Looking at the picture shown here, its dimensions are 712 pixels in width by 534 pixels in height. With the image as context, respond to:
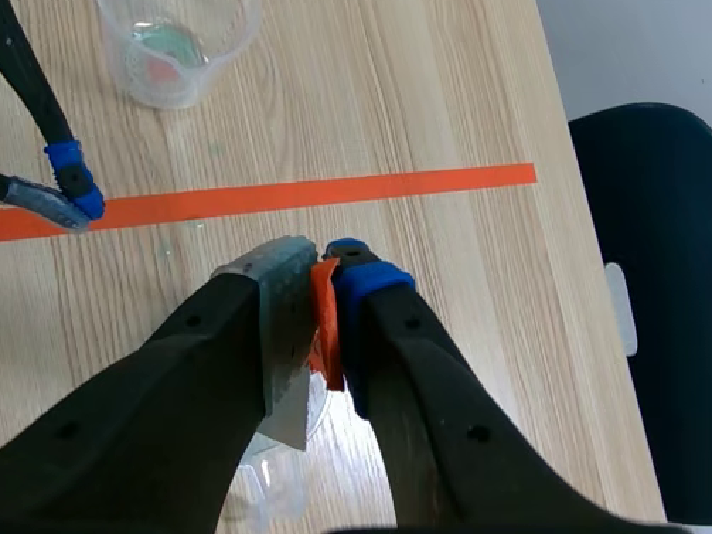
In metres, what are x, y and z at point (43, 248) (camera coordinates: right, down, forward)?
(-0.193, -0.012, 0.346)

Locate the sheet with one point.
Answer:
(326, 322)

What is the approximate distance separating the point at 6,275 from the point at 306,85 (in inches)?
9.88

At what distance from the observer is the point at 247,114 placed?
0.417 m

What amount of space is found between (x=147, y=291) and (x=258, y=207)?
9.7 cm

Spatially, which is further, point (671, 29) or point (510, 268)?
point (671, 29)

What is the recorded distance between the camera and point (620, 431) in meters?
0.543

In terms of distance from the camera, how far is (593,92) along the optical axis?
1137 millimetres

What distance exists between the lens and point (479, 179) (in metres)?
0.506

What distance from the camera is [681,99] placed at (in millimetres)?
1043

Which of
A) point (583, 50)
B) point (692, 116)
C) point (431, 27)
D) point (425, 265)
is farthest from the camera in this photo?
point (583, 50)

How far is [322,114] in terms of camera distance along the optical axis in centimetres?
44.5

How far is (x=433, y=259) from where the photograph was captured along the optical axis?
47.3cm

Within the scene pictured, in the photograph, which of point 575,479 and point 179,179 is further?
point 575,479

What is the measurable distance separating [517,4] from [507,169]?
0.614ft

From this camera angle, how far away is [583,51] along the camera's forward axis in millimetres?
1065

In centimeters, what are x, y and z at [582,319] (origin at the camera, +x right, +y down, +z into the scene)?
(22.3, 5.2, 54.0)

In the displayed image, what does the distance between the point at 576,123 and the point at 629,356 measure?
10.67 inches
